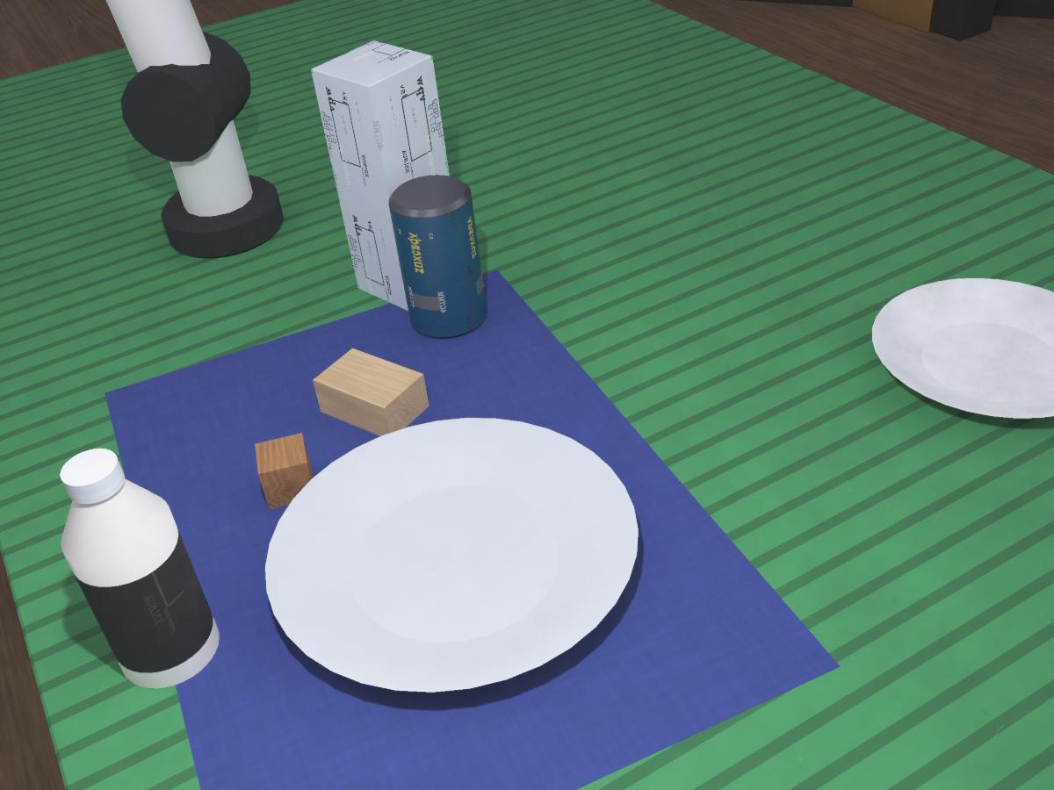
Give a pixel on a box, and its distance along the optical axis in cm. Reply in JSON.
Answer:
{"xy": [379, 148], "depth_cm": 86.3}

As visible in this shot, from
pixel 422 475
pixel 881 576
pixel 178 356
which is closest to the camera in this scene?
pixel 881 576

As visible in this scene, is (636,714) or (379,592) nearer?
(636,714)

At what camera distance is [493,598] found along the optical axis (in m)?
0.689

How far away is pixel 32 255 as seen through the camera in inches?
43.25

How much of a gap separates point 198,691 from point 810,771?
1.164 feet

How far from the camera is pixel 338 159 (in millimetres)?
908

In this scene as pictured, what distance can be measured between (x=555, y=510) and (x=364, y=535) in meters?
0.130

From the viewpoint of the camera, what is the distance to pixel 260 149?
124.8 centimetres

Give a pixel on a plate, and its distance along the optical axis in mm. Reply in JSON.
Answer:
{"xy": [451, 555], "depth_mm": 721}

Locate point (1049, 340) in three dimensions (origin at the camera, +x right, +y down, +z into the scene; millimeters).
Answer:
(400, -42, 843)

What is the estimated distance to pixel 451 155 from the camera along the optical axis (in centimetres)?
119.3

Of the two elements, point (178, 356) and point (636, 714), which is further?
point (178, 356)

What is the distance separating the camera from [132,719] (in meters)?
0.646

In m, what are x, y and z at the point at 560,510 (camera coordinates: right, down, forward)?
(0.023, 0.078, 0.741)

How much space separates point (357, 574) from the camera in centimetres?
71.5

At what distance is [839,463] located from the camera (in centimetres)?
76.3

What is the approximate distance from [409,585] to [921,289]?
479 millimetres

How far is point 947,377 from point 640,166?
1.420 ft
